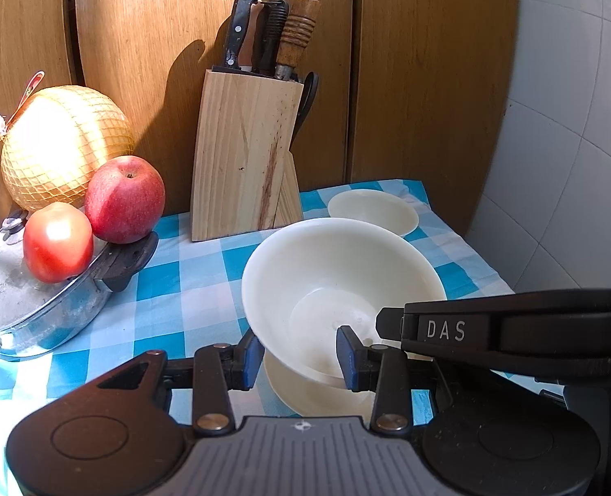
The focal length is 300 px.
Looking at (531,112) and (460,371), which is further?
(531,112)

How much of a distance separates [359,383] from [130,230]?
23.9cm

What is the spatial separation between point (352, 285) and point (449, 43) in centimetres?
46.8

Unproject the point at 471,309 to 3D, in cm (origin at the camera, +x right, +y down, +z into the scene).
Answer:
(4.6, 1.7, 7.4)

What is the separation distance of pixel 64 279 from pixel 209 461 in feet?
0.786

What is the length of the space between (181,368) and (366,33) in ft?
1.484

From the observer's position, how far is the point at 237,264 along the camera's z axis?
0.358 metres

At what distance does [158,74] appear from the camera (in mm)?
306

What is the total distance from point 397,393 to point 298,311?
11.4 centimetres

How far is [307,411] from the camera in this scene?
0.709 ft

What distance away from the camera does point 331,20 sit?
33.4 cm

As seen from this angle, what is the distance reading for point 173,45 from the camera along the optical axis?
29.1 centimetres

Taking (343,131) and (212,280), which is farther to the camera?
(343,131)

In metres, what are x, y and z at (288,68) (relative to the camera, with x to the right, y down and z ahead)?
(-0.018, -0.199, 0.294)

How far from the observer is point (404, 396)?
0.068 m

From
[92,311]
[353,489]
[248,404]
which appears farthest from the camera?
[92,311]

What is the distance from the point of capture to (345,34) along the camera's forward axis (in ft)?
1.156

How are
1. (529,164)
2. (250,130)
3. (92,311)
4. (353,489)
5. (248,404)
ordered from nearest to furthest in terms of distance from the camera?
(353,489) → (248,404) → (92,311) → (250,130) → (529,164)

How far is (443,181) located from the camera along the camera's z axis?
1.897 ft

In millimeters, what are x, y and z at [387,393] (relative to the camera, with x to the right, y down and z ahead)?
(22, 38, 71)

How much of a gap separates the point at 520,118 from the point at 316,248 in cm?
59.5

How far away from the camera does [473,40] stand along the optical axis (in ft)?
1.268

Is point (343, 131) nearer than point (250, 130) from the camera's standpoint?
No
